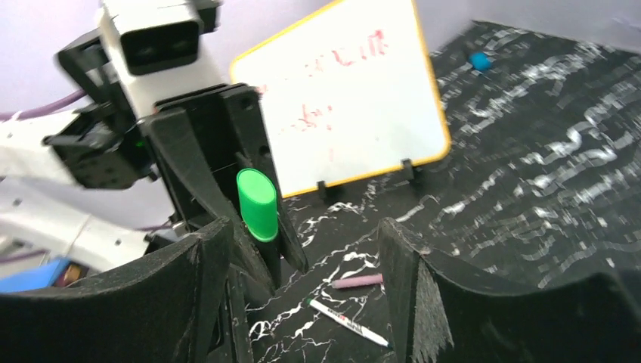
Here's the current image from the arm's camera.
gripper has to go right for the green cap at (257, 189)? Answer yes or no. No
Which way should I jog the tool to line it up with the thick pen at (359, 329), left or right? Right
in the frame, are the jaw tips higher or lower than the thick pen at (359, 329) Higher
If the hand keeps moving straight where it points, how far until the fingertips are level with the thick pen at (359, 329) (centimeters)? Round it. 4 cm
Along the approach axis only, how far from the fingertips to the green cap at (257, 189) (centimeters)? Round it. 2 cm
